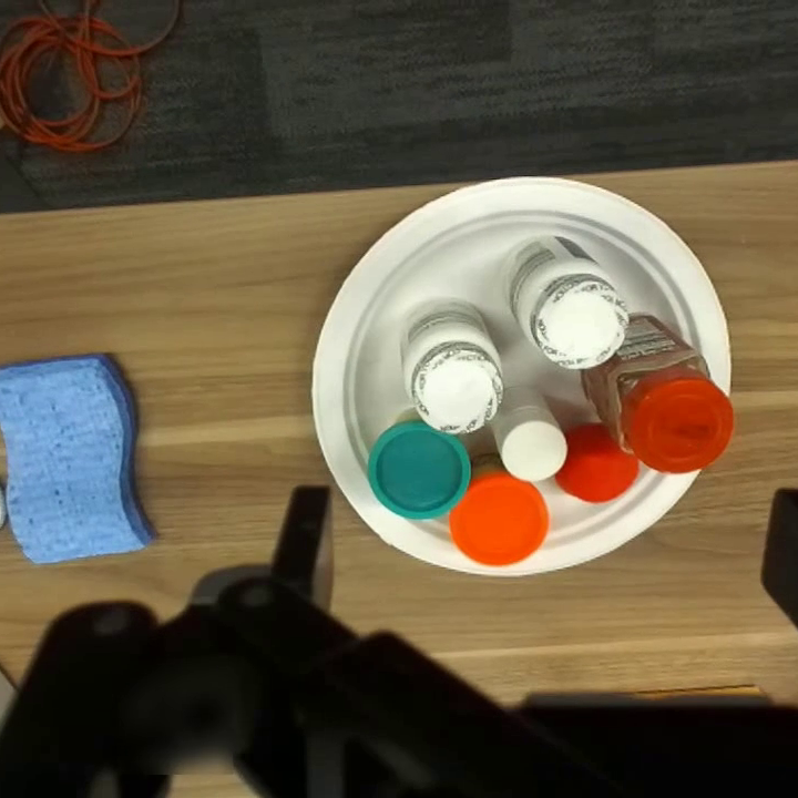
If the smaller white-capped bottle at (x=532, y=443) were dragged vertically to the bottom of the photo, would the bottom-right quarter contain it?
Answer: yes
Scanning the photo from the right edge inward, does the orange ball at (x=599, y=464) show up earlier than the teal-lidded cup at (x=418, y=471)?
Answer: yes
Which side border of the image, right or left, has less space between it and the smaller white-capped bottle at (x=532, y=443)?
Answer: right
If the arm reached for the image centre instead of the brown bottle at (x=676, y=425), which way would it be off from the brown bottle at (x=676, y=425), right or left?
Answer: left
Coming at the teal-lidded cup at (x=418, y=471) from the side opposite the brown bottle at (x=676, y=425): is that the left or right in the camera image?
Answer: left
